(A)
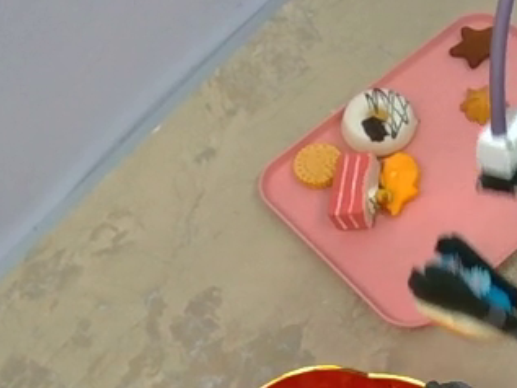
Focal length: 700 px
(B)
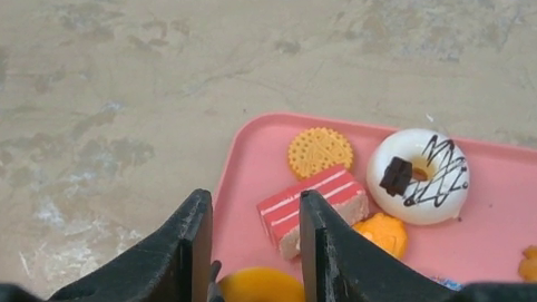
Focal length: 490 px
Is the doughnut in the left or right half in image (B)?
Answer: right
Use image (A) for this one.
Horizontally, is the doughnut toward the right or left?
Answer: right
